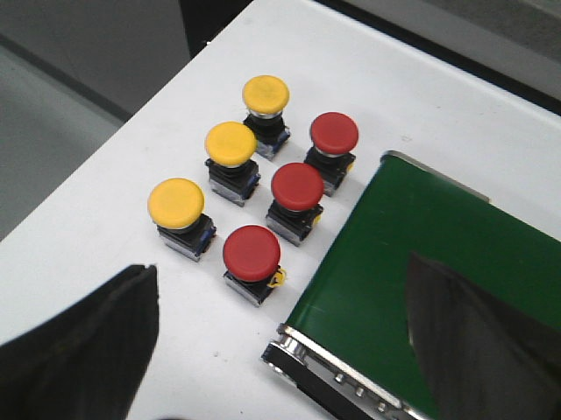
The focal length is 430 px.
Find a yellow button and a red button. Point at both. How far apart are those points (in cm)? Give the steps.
Yellow button: at (176, 201), depth ≈ 29.3 cm
Red button: at (252, 248), depth ≈ 28.0 cm
Gap across the image ≈ 6.1 cm
Depth gap = 29.3 - 28.0 = 1.3 cm
Straight-line distance = √(gap across the image² + depth gap²) = √(6.1² + 1.3²) = 6.2 cm
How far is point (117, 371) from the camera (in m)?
0.09
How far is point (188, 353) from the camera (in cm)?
31.9
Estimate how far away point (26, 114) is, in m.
1.31
